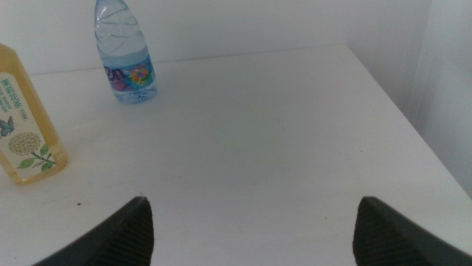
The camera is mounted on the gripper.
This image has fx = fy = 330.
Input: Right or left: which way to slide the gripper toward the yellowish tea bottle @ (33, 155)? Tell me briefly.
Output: Looks like left.
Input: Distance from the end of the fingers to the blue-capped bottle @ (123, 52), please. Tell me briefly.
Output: It measures 39.4cm.
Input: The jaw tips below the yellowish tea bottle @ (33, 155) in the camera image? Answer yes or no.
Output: Yes.
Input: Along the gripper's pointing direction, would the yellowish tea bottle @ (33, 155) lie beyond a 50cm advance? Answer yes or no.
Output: no
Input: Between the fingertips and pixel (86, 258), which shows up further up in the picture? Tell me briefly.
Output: In the picture, the fingertips appear further up.
